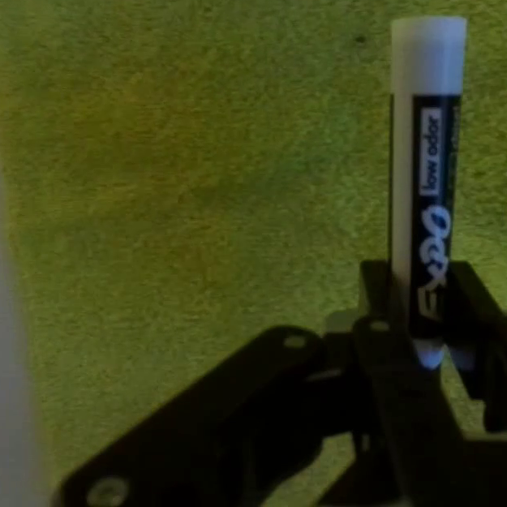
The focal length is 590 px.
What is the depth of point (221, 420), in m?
0.096
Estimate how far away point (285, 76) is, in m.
0.207
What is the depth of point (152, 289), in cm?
24.3
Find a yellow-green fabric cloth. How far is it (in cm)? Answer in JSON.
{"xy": [190, 39], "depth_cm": 21.4}
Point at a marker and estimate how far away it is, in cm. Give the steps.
Location: (427, 43)
Opposite edges: (390, 191), (454, 192)
Size in pixels = sqrt((454 - 390)^2 + (192 - 191)^2) = 64 px
Physical size ≈ 1.5 cm
Depth = focal length * physical size / size in pixels = 590 * 1.5 / 64 = 13.8 cm
